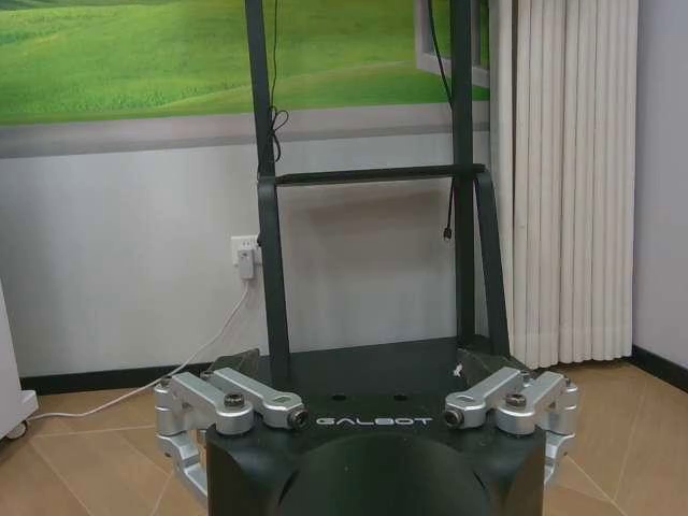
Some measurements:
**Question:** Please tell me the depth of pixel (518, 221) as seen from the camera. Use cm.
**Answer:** 110.3 cm

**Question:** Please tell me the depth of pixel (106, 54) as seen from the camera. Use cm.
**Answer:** 108.0 cm

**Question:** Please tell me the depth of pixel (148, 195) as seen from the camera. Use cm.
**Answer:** 114.9 cm

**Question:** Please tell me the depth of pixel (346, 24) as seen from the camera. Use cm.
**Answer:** 111.6 cm

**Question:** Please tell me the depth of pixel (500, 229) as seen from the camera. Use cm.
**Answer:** 111.2 cm

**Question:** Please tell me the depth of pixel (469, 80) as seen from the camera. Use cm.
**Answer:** 105.3 cm

